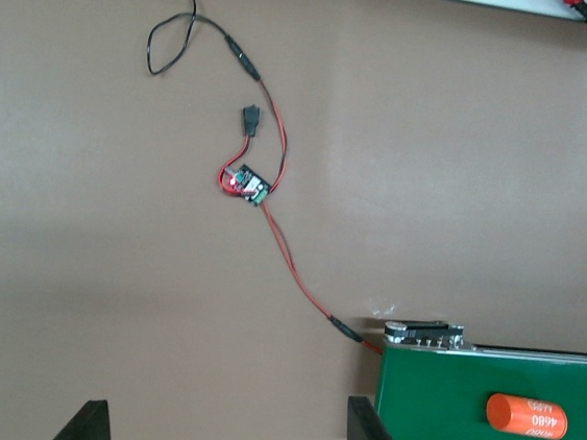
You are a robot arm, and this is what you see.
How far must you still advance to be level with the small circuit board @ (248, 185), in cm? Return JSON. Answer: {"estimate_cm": 38.5}
